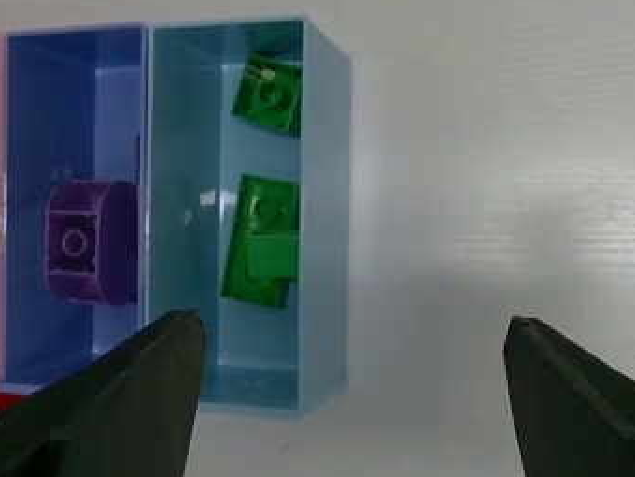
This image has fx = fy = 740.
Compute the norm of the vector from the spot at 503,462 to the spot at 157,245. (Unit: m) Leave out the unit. 0.192
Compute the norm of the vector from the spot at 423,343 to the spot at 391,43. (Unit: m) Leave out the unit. 0.149
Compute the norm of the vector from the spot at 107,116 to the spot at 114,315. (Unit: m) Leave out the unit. 0.109
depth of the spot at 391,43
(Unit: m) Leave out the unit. 0.365
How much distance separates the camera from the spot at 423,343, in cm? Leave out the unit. 36.1
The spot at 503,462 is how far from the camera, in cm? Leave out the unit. 35.0
